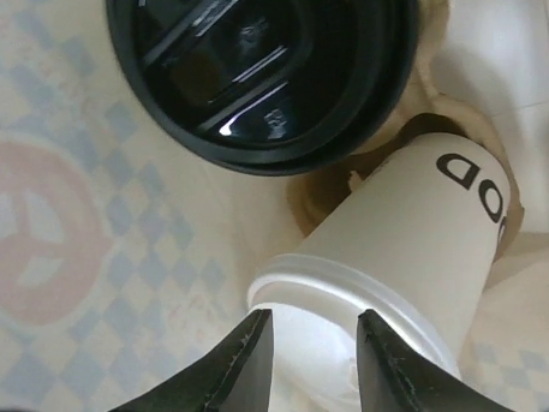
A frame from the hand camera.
> Is the cream takeout coffee cup near (419, 236) beyond where the jaws end up after a 120 millimetres advance along their pointing direction?
No
> Tell me whether the cream takeout coffee cup near (419, 236) is left or right of the end effector.
Right, as far as I can tell.
